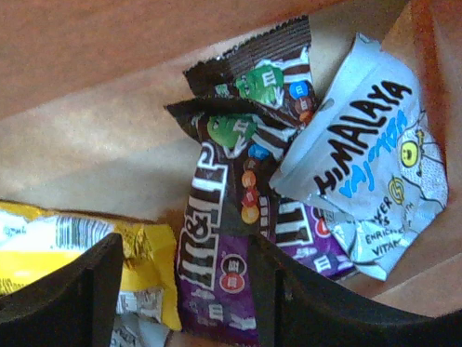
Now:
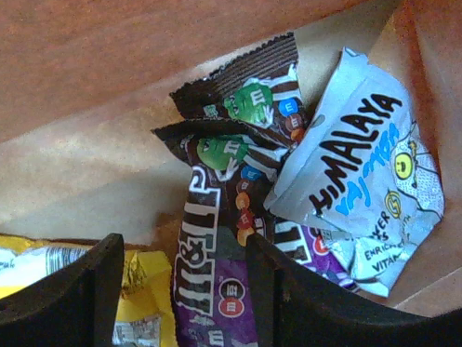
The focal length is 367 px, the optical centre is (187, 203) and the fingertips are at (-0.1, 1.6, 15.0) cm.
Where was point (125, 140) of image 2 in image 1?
[137, 116]
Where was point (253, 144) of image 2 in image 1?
[262, 124]
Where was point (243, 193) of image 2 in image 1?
[249, 171]
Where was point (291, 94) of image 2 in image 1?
[302, 77]
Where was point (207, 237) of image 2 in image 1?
[212, 213]
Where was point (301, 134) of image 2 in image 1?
[310, 116]
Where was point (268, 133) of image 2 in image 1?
[277, 113]
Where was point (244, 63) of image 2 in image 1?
[258, 45]
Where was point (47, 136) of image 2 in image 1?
[63, 108]
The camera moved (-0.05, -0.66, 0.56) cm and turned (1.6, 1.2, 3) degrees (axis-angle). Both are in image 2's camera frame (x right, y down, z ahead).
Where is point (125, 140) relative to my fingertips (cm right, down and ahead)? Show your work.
Same point in image 1: (137, 116)
Lens distortion: small
Without the rotation = (137, 116) rotated by (-1.6, -1.2, -3) degrees = (125, 129)
Parallax in y = 129 − 140 = -11 px
Pixels from centre = 129 − 203 = -74 px
Depth = (focal length × move down − pixels from centre × move ahead) ÷ parallax = (367 × (-0.66) − (-74) × 0.56) ÷ (-11) = (-242.22 − (-41.44)) ÷ (-11) = -200.78 ÷ (-11) = 18.3 cm
Right of the camera = (x − centre x) × depth ÷ focal length = (125 − 187) × 18.3 ÷ 367 = -3.1 cm
Down from the camera = (y − centre y) × depth ÷ focal length = (140 − 203) × 18.3 ÷ 367 = -3.1 cm
From the fingertips = (right, down, depth) − fingertips = (-3.1, -3.1, 18.3) − (-0.1, 1.6, 15.0) = (-3.0, -4.7, 3.3) cm
Is that point where the fingertips would close? no
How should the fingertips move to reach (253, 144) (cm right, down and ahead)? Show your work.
Same point in image 1: (262, 124)
Lens distortion: small
Without the rotation = (262, 124) rotated by (-1.6, -1.2, -3) degrees = (250, 131)
Parallax in y = 131 − 144 = -13 px
Pixels from centre = 131 − 203 = -72 px
Depth = (focal length × move down − pixels from centre × move ahead) ÷ parallax = (367 × (-0.66) − (-72) × 0.56) ÷ (-13) = (-242.22 − (-40.32)) ÷ (-13) = -201.9 ÷ (-13) = 15.5 cm
Right of the camera = (x − centre x) × depth ÷ focal length = (253 − 187) × 15.5 ÷ 367 = 2.8 cm
Down from the camera = (y − centre y) × depth ÷ focal length = (144 − 203) × 15.5 ÷ 367 = -2.5 cm
From the fingertips = (right, down, depth) − fingertips = (2.8, -2.5, 15.5) − (-0.1, 1.6, 15.0) = (2.9, -4.1, 0.5) cm
Is that point where the fingertips would close? no
